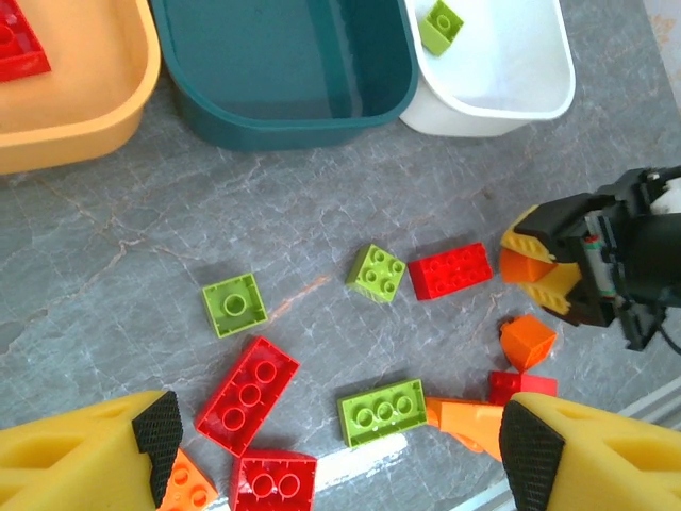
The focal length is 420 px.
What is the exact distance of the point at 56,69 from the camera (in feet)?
0.83

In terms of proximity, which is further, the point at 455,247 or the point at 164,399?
the point at 455,247

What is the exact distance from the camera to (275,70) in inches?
12.29

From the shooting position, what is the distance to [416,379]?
0.31m

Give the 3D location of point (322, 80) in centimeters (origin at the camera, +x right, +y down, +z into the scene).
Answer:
(-1.0, -13.8, 32.6)

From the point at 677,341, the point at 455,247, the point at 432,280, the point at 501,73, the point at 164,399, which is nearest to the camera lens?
the point at 164,399

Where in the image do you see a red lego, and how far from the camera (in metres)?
(21, 43), 0.235 metres

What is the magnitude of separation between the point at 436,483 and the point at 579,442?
28.3 centimetres

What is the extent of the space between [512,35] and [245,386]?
0.39 m

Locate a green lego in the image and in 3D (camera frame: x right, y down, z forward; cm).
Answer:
[441,26], at (9.4, -20.4, 36.8)

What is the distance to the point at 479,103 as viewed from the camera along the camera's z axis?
389 mm

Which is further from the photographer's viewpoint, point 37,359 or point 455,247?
point 455,247

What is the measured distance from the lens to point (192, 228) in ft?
0.89

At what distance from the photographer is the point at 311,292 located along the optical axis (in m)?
0.30

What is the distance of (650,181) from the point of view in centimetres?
26.9

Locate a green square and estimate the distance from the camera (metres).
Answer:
(232, 303), 0.257 metres

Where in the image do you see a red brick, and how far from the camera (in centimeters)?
[450, 269], 32.4 centimeters

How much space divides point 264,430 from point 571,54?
19.62 inches

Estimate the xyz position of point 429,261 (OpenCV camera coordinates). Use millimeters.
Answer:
(71, 4, 317)

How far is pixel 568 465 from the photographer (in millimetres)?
69

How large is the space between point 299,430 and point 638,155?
48.7 cm
